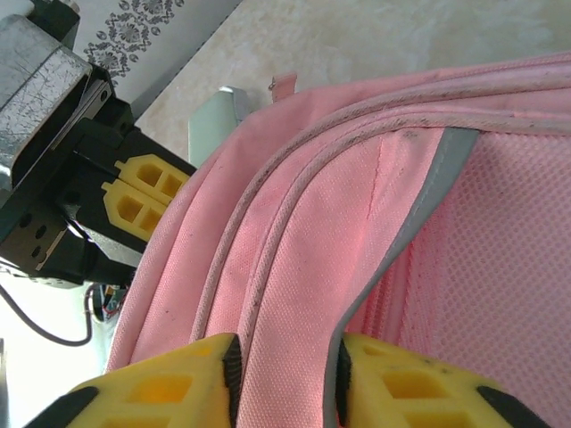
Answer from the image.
[request] Range to the surface at (277, 296), in metres?
[reply] 0.093
[request] Depth estimate for the surface at (353, 14), please. Answer in metres.
[reply] 0.386
[request] Tell me the distance from the viewpoint to the surface at (290, 263). Answer in metres.
[reply] 0.096
[request] distance from camera to the surface at (161, 274), in metres?
[reply] 0.143
[request] How far is the surface at (58, 349) from me, looking through this camera, in metres?
[reply] 0.537
[request] What distance separates the surface at (421, 366) from the camera, in metres?
[reply] 0.071
[request] how far away is the surface at (363, 347) from the camera in this shot
Answer in metres.
[reply] 0.080
